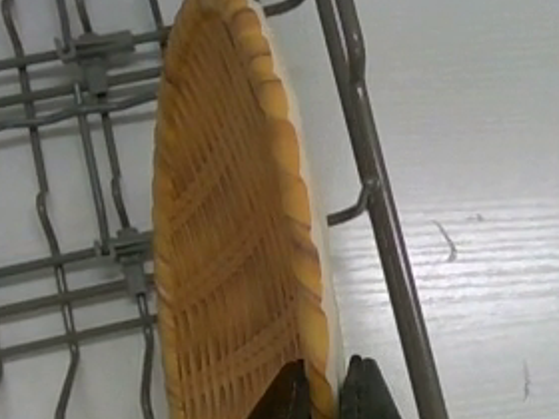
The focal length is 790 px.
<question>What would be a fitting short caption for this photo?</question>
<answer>Woven orange-brown dish in a wire rack</answer>
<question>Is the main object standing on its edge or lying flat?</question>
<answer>It is standing on its edge.</answer>
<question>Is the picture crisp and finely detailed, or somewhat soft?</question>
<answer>The picture is somewhat soft, with blurred fine detail.</answer>
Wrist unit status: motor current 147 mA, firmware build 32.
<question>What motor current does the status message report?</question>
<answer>The reported motor current is 147 mA.</answer>
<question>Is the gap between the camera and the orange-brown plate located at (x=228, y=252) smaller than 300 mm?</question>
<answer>Yes</answer>
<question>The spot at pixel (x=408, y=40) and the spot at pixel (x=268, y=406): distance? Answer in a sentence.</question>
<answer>That's roughly 265 mm.</answer>
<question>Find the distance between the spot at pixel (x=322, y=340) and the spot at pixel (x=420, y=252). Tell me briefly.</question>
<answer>roughly 209 mm</answer>
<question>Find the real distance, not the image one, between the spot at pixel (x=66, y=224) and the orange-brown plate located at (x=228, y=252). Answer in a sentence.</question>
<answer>I'd say 132 mm.</answer>
